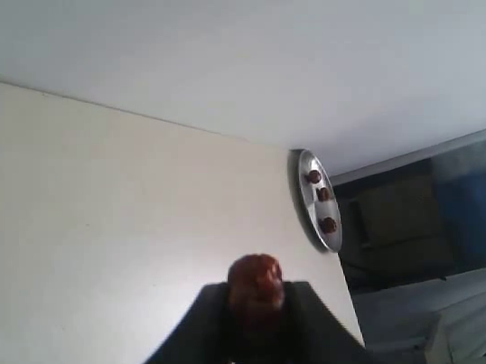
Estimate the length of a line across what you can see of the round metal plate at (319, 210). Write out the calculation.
Real span ≈ 19.9 cm
Edges: (303, 150), (334, 251)
Span in the image = √((334 − 303)² + (251 − 150)²) = 106 px
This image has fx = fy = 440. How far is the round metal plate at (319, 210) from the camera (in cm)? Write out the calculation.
Distance from the camera = focal length × real span ÷ span in the image = 440 × 19.9 ÷ 106 = 82.6 cm
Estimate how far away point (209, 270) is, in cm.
45.6
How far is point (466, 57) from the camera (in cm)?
57.1
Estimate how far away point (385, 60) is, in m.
0.494
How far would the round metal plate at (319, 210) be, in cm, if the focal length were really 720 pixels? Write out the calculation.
Distance from the camera = focal length × real span ÷ span in the image = 720 × 19.9 ÷ 106 = 135.2 cm
